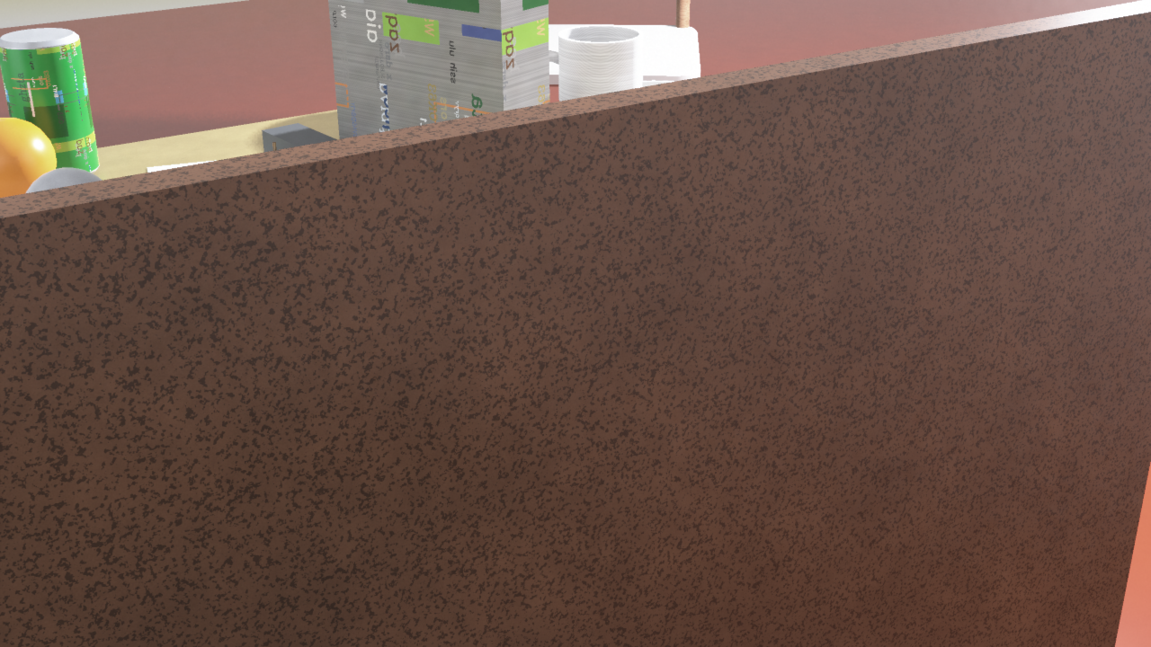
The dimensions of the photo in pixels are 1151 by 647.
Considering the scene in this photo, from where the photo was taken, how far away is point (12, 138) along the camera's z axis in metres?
1.069

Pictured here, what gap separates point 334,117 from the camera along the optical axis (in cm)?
134.9

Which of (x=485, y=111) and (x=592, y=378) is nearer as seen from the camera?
(x=592, y=378)

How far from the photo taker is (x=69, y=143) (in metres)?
1.148

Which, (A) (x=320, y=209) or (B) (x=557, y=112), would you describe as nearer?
(A) (x=320, y=209)

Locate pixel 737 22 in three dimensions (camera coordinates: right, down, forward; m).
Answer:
(0.612, -1.134, 5.066)

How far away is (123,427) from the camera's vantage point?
0.444 meters

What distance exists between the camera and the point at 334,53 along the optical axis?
115.0cm

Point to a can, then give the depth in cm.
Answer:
[50,91], 112.5 cm

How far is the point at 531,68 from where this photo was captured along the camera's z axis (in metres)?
1.074

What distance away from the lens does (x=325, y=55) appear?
4.616 metres

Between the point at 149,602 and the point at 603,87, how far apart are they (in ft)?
2.500

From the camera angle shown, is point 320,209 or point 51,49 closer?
point 320,209

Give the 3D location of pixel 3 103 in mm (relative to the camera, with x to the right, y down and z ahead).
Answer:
(-1726, -663, 4050)

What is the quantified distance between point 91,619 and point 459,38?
27.04 inches

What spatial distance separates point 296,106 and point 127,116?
0.484 m

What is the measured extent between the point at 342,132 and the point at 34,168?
0.254 meters

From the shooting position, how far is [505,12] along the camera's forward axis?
40.60 inches
